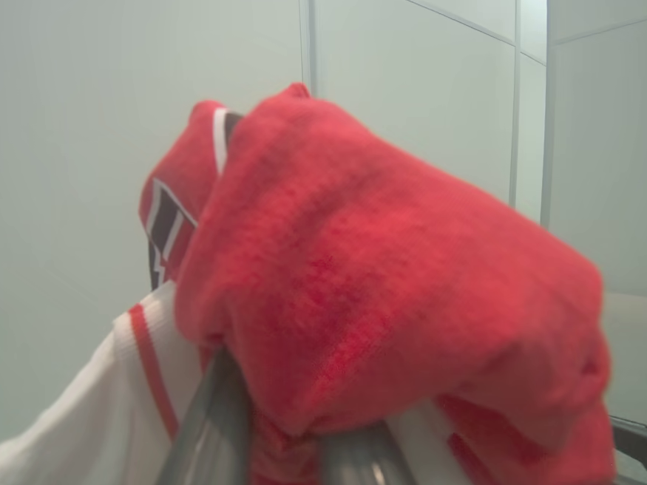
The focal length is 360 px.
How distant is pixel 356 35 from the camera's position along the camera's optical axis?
891mm

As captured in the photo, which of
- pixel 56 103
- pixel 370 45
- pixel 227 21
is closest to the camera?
pixel 56 103

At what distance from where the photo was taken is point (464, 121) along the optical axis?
1.216 metres

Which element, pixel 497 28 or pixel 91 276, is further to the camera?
pixel 497 28

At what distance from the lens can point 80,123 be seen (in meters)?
0.548

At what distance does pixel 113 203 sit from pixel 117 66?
22.8 centimetres

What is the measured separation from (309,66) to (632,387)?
846mm

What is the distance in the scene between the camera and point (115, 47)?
573 millimetres

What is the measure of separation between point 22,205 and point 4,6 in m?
0.286

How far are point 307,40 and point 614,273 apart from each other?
3.909ft

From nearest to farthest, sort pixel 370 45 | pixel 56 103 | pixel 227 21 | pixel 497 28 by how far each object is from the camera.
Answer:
pixel 56 103, pixel 227 21, pixel 370 45, pixel 497 28

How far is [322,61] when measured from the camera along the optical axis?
2.743ft

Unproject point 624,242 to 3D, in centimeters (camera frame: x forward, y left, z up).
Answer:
(125.6, -99.8, -0.2)

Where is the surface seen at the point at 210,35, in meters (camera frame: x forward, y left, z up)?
(0.679, 0.213, 0.392)

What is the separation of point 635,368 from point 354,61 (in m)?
0.848

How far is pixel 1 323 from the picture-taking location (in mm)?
489

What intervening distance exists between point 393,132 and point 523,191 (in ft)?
2.406

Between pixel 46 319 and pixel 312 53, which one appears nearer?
pixel 46 319

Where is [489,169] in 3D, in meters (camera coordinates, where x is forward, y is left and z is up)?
(1.350, -0.589, 0.258)

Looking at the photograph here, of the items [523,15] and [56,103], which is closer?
[56,103]

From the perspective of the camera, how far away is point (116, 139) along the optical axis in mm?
587

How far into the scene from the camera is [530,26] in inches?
53.79

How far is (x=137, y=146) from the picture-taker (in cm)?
61.1
